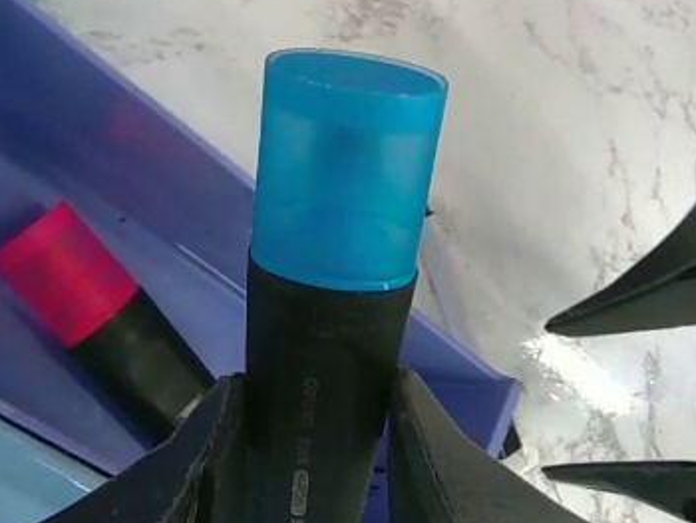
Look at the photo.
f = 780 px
* **distant one of the surface at (325, 347), the surface at (490, 374):** The surface at (490, 374).
* **the surface at (398, 237) depth:** 11.6 cm.
* **depth at the surface at (428, 464):** 9.7 cm.
* **depth to the surface at (372, 233):** 11.4 cm.
* **depth at the surface at (402, 488):** 10.9 cm.
* **depth to the surface at (343, 106):** 10.3 cm.
* **real distance the surface at (372, 233) to the surface at (402, 488):** 3.7 cm.
